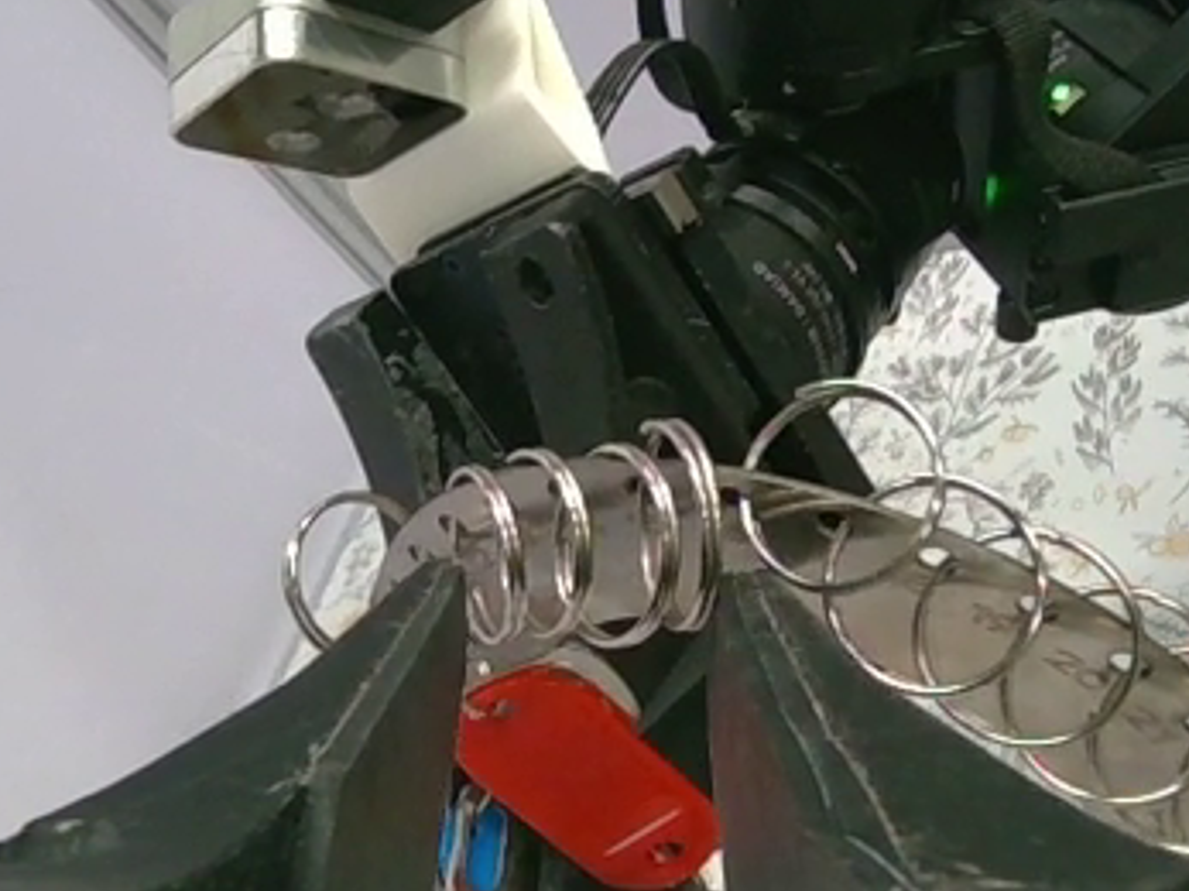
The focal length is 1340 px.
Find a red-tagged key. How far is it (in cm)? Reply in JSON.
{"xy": [546, 738], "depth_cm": 18.6}
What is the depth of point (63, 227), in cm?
86.8
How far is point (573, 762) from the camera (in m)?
0.19
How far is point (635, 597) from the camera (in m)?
0.16
